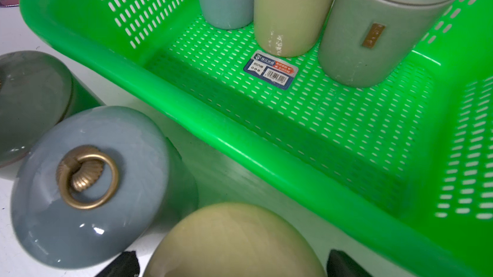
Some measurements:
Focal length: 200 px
**Question:** Forward gap along the gripper's pointing direction between gripper tips and the green basket at (223,143)? Round it.
**Answer:** 2 cm

**Question:** in the cam frame, jaws up or down toward the green basket at (223,143)
**Answer:** up

